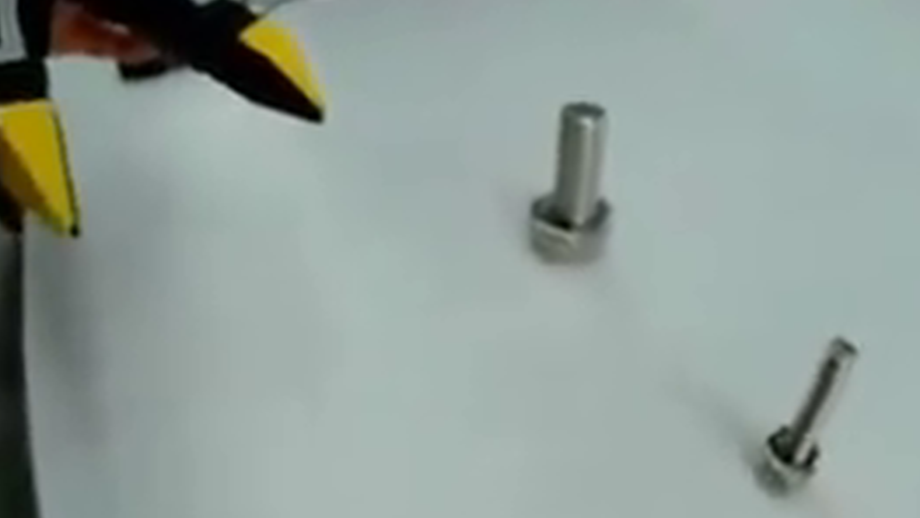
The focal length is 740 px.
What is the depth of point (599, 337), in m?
0.285
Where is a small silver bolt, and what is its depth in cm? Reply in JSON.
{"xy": [795, 449], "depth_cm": 22.0}
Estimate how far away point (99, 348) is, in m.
0.265
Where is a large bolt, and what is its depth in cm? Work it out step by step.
Position in the image: (568, 222)
Endpoints: (570, 106), (570, 260)
Span in pixels = 260 - 106 = 154 px
Physical span: about 6.6 cm
Distance from the camera = focal length * physical span / span in pixels = 740 * 6.6 / 154 = 31.7 cm
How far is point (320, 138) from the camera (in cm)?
40.4
